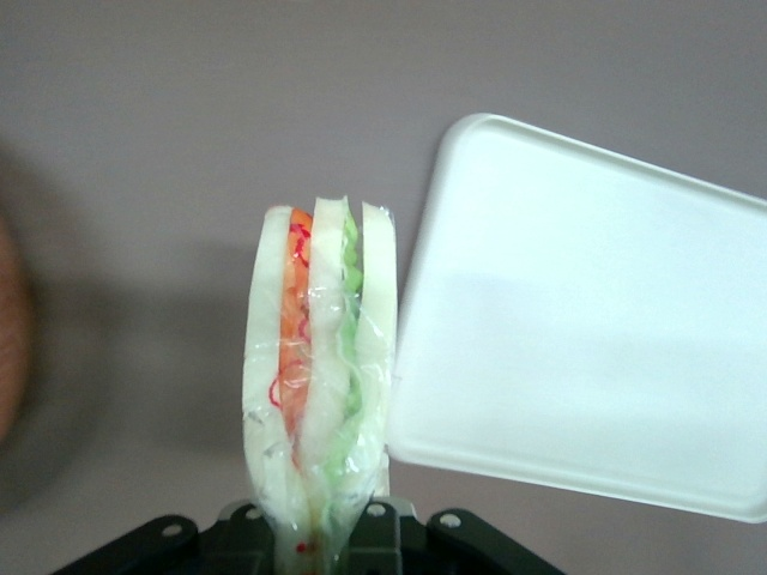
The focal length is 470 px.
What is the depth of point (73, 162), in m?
0.311
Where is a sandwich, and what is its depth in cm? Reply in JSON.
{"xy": [319, 383], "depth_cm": 13.0}
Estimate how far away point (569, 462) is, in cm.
38.2
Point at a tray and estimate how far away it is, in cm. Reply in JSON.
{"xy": [587, 324], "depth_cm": 37.3}
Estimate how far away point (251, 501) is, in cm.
11.6
